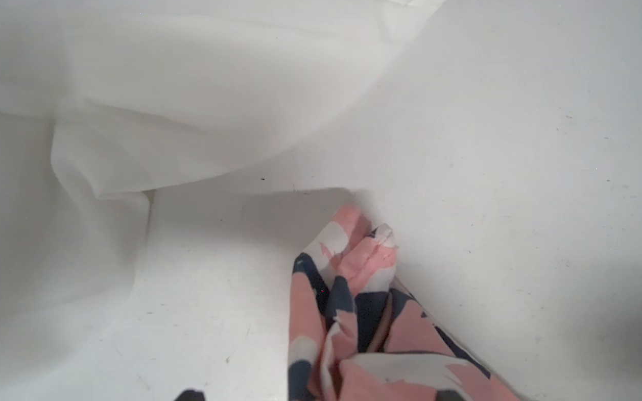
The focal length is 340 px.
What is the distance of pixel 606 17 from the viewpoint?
239 millimetres

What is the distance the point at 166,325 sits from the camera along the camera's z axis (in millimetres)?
164

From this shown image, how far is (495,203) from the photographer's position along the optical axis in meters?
0.209

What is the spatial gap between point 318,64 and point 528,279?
175 mm

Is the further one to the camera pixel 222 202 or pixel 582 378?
pixel 582 378

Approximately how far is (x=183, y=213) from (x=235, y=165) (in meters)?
0.034

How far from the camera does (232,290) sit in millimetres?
172

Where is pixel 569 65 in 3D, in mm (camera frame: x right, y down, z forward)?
(165, -84, 229)

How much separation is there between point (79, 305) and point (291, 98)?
5.24 inches

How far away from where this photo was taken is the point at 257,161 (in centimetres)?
17.8

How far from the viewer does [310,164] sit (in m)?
0.185

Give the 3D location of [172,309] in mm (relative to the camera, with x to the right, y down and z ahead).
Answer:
(-72, 49, 165)

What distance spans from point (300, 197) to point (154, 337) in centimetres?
9.5

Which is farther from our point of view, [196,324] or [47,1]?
[196,324]

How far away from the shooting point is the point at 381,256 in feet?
0.569

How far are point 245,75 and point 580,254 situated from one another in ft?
0.756

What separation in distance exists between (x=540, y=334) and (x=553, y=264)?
0.138 feet

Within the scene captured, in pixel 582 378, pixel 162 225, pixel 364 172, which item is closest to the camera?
pixel 162 225

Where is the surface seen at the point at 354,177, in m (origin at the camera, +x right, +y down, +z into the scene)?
(0.018, -0.012, 0.190)

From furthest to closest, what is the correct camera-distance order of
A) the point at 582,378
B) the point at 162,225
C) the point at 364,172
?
1. the point at 582,378
2. the point at 364,172
3. the point at 162,225

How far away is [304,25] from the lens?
0.491 feet

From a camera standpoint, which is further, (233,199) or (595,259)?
(595,259)

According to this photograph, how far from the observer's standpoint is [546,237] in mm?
216
